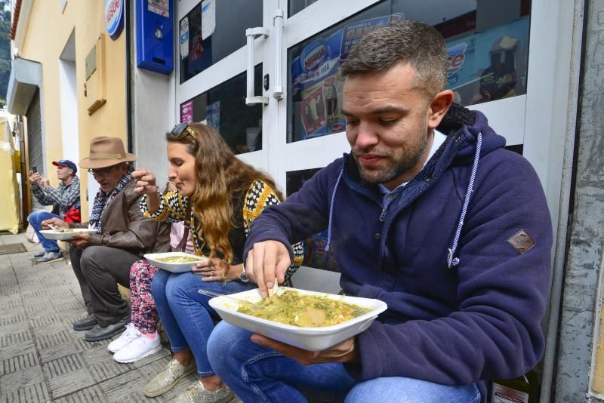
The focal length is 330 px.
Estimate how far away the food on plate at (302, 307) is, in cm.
89.5
